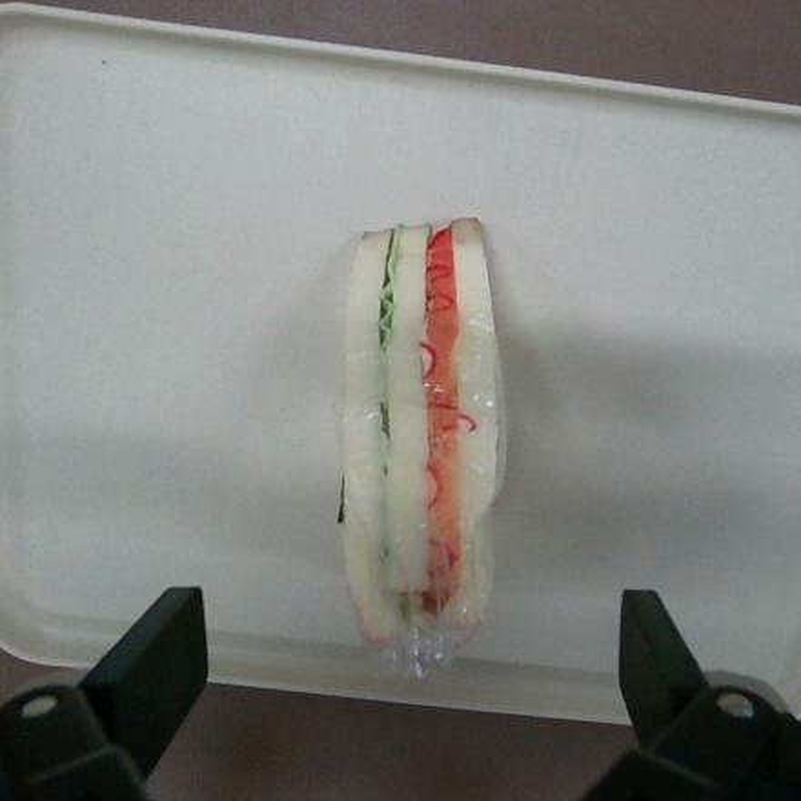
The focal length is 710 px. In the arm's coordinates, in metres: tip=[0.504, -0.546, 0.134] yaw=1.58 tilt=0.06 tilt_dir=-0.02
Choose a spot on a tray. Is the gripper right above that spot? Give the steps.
Tray: at (122, 292)
Where the gripper would land: (427, 532)
Gap right in the picture ~ -0.124 m
Gap up in the picture ~ 0.058 m
Picture right, in the arm's axes = (cos(yaw), sin(yaw)) = (cos(1.58), sin(1.58)) = (-0.009, 1.000)
Picture up, in the arm's axes = (-sin(yaw), cos(yaw)) = (-1.000, -0.009)
Move = gap right * picture right + gap up * picture up = -0.124 * (-0.009, 1.000) + 0.058 * (-1.000, -0.009) = (-0.057, -0.125) m
Target = tip + move = (0.504, -0.546) + (-0.057, -0.125) = (0.447, -0.671) m
Distance to move = sqrt((-0.057)**2 + (-0.125)**2) = 0.137 m
Lined up (within 0.02 m)? 0.137 >= 0.02, so no
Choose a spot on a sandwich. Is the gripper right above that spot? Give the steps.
Sandwich: at (415, 439)
Where the gripper would land: (427, 532)
Gap right in the picture ~ -0.005 m
Gap up in the picture ~ 0.020 m
Picture right, in the arm's axes = (cos(yaw), sin(yaw)) = (cos(1.58), sin(1.58)) = (-0.009, 1.000)
Picture up, in the arm's axes = (-sin(yaw), cos(yaw)) = (-1.000, -0.009)
Move = gap right * picture right + gap up * picture up = -0.005 * (-0.009, 1.000) + 0.020 * (-1.000, -0.009) = (-0.020, -0.005) m
Target = tip + move = (0.504, -0.546) + (-0.020, -0.005) = (0.484, -0.551) m
Distance to move = sqrt((-0.020)**2 + (-0.005)**2) = 0.021 m
Lined up (within 0.02 m)? 0.021 >= 0.02, so no
